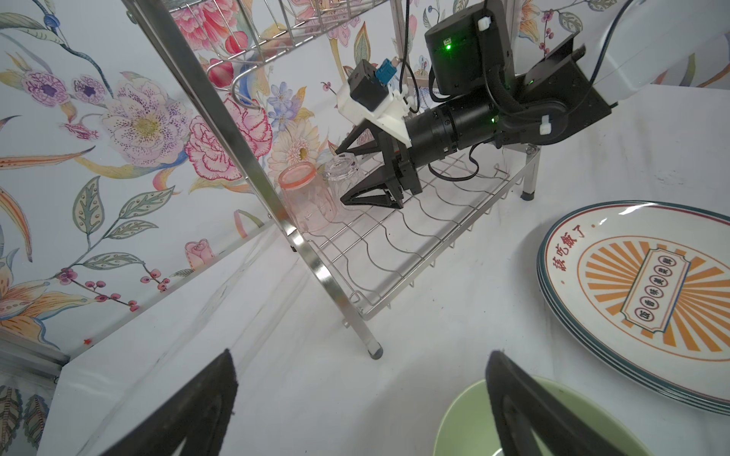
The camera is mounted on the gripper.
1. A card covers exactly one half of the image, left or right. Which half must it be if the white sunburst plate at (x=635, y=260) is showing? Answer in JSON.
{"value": "left"}
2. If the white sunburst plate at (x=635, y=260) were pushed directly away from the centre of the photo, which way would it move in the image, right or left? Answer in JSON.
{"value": "right"}
